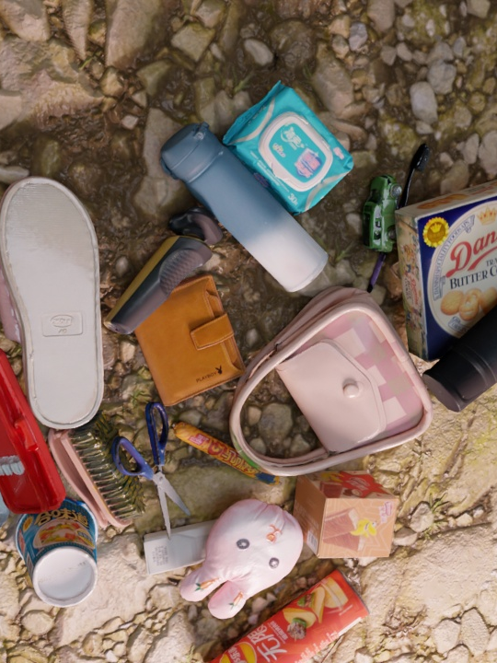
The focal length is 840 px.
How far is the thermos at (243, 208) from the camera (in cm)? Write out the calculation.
Edge pixels: (174, 134), (317, 277)
Actual span parallel to the image plane ≈ 22.6 cm
Apparent span = √((317 − 174)² + (277 − 134)²) = 202 px
Distance = focal length × actual span / apparent span = 840 × 22.6 / 202 = 94.0 cm
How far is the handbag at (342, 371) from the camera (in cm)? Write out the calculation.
Edge pixels: (231, 440), (408, 351)
Actual span parallel to the image plane ≈ 23.6 cm
Apparent span = √((408 − 231)² + (440 − 351)²) = 198 px
Distance = focal length × actual span / apparent span = 840 × 23.6 / 198 = 100.1 cm
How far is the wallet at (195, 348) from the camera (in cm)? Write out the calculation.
Edge pixels: (178, 285), (218, 385)
Actual span parallel to the image plane ≈ 12.5 cm
Apparent span = √((218 − 178)² + (385 − 285)²) = 108 px
Distance = focal length × actual span / apparent span = 840 × 12.5 / 108 = 97.2 cm
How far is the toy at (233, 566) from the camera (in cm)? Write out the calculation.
Edge pixels: (277, 505), (211, 615)
Actual span parallel to the image plane ≈ 15.3 cm
Apparent span = √((277 − 211)² + (615 − 505)²) = 128 px
Distance = focal length × actual span / apparent span = 840 × 15.3 / 128 = 100.4 cm
